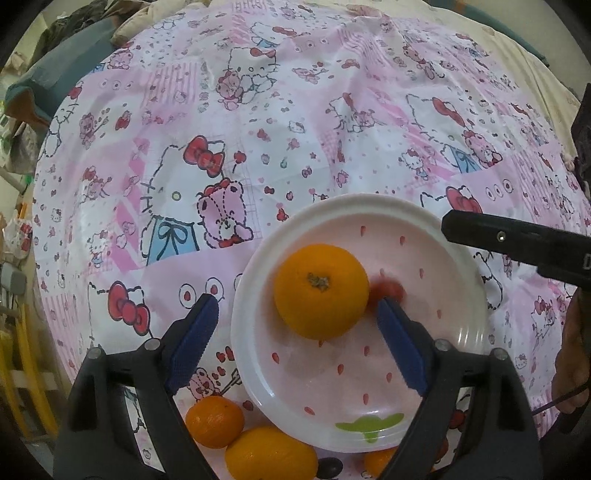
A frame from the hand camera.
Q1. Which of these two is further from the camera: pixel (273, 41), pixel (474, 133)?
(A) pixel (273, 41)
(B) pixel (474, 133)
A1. (A)

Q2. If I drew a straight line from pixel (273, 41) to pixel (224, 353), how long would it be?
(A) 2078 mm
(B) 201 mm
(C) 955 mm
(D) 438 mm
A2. (D)

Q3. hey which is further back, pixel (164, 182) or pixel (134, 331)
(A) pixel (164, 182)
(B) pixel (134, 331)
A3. (A)

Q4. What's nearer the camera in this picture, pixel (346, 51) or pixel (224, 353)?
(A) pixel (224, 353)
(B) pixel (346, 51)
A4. (A)

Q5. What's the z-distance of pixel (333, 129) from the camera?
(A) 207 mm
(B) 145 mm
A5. (A)

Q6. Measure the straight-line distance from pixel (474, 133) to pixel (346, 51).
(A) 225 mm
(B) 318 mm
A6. (A)

